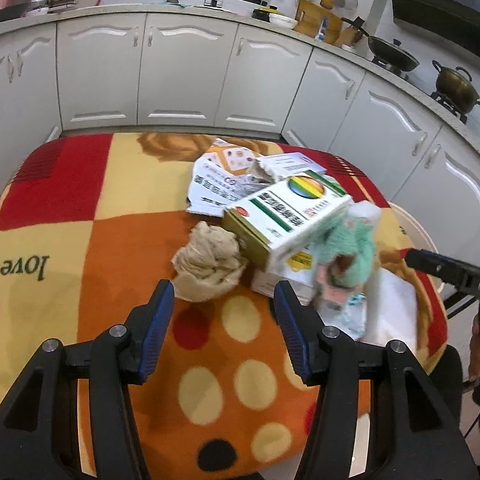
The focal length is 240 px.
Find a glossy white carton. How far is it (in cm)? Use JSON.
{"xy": [285, 216], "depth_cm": 16.5}
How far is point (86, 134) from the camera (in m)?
1.124
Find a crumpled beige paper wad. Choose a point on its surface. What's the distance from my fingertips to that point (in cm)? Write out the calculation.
Where the fingertips would meet: pixel (223, 292), depth ≈ 13.1 cm
Crumpled beige paper wad: pixel (207, 267), depth ≈ 16.1 cm
Ahead = object depth - fingertip depth = 16.1 - 13.1 = 3.0 cm
Right of the fingertips ≈ -1.0 cm
Down from the fingertips ≈ -1.0 cm
Straight-line distance = √(ahead² + right² + down²) = √(3.0² + (-1.0)² + (-1.0)²) = 3.3 cm
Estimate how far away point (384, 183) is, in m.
0.794
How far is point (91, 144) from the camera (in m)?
0.282
